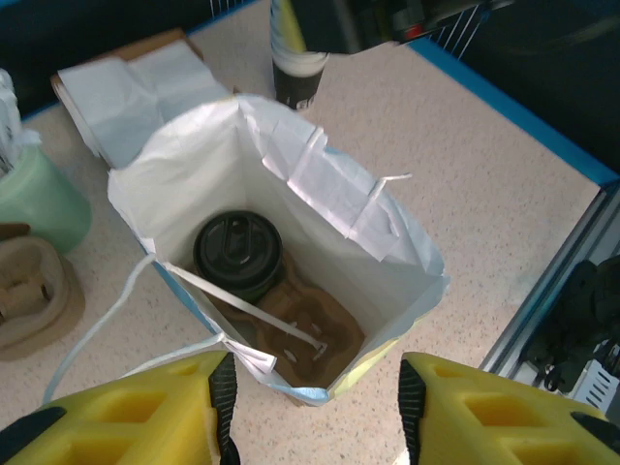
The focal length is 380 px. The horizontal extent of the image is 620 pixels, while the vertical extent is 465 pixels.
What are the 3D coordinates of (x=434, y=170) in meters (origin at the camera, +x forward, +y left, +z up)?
(0.607, -0.201, 0.098)

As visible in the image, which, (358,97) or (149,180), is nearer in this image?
(149,180)

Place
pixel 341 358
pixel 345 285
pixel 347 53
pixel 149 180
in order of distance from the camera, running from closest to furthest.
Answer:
pixel 347 53, pixel 149 180, pixel 345 285, pixel 341 358

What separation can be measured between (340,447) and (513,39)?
695 millimetres

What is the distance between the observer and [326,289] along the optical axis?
450 mm

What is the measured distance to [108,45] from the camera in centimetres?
59.8

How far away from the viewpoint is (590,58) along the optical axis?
1.923ft

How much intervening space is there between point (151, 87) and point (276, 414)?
483 mm

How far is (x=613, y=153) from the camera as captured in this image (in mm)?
648

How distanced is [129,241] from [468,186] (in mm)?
512

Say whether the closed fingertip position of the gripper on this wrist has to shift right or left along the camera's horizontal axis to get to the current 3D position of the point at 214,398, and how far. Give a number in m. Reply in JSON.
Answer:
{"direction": "left", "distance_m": 0.022}

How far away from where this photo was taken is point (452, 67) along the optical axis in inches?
28.56

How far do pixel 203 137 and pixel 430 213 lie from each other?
38.8cm

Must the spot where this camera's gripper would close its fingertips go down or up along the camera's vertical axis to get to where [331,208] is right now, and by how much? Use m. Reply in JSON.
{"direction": "up", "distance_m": 0.052}

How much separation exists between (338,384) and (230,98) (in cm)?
21.4

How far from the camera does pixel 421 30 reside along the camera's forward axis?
0.721 ft

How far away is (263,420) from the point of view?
0.429 metres

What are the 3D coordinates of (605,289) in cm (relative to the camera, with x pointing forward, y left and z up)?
(43.0, -34.1, -6.6)

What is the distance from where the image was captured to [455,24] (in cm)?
69.9

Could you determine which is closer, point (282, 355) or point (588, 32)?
point (282, 355)

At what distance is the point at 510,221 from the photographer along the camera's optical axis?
1.915 ft

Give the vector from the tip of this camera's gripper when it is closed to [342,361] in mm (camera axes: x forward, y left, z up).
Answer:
(344, -36, -117)

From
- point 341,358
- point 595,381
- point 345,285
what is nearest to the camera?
point 345,285

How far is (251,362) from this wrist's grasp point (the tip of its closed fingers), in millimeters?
132

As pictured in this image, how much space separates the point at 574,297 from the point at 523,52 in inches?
16.80

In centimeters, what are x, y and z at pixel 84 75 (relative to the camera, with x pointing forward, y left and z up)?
(53.5, 32.3, 22.5)
